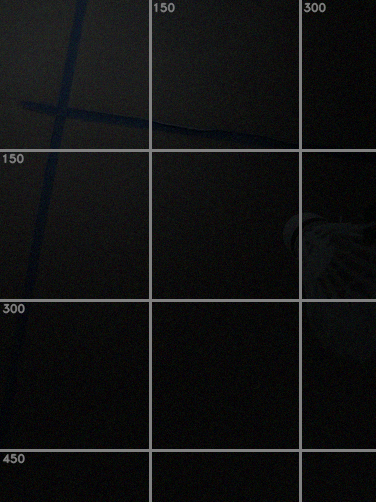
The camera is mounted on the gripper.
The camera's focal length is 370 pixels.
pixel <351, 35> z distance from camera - 0.332 meters
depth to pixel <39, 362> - 0.340 meters
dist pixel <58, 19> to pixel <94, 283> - 0.250 meters
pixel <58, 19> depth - 0.346 meters
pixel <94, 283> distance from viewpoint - 0.339 meters
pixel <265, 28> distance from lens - 0.336 meters
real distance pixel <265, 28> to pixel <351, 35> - 0.078 meters
